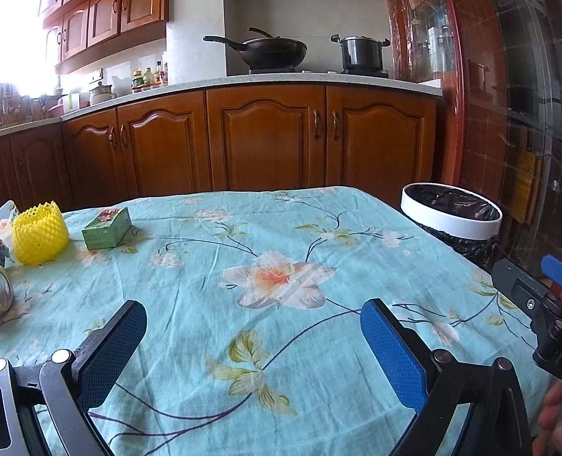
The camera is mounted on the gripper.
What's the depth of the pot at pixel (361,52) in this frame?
Around 95.6 cm.
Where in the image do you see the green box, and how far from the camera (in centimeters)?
(107,229), 29.1 cm
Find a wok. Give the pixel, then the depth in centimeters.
(272,52), 97.2 cm
